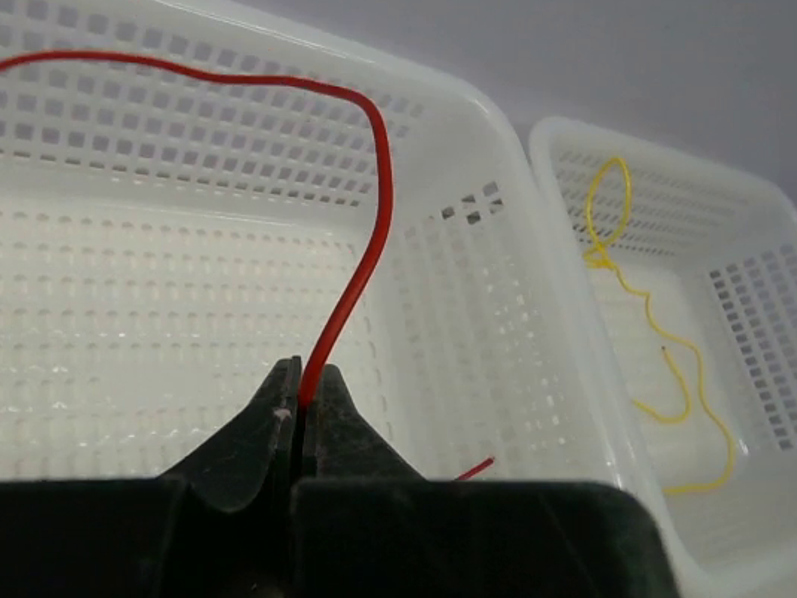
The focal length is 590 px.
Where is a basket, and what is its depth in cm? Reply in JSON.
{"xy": [712, 242], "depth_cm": 51.5}
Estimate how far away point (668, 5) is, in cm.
28.5
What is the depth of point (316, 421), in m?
0.102
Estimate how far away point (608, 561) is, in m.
0.031
